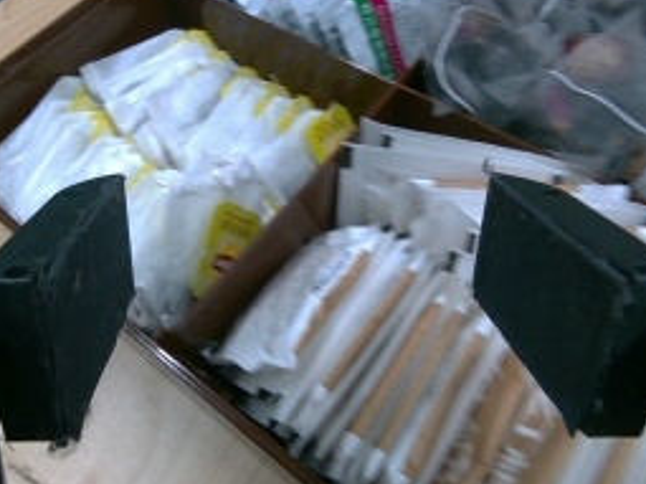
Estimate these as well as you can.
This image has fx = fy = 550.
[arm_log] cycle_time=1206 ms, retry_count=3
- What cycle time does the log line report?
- The log line reports a cycle time of 1206 ms.
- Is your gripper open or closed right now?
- My gripper is open, with a wide gap between the two black fingers.
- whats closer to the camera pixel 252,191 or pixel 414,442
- Pixel 414,442.
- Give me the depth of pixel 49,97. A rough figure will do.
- 21cm.
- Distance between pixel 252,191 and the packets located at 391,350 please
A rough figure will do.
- 7cm.
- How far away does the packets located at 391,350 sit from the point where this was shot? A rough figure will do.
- 15cm.
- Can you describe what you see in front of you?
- I see a dark brown divided box on a pale wooden surface, filled with small packets. One compartment holds white packets with yellow tags, and another holds a row of white and tan packets, with clear-wrapped items further back. My two black gripper fingers are at the left and right of the view.
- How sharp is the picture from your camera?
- The picture is rather soft and blurry, so fine details and small print are hard to make out.
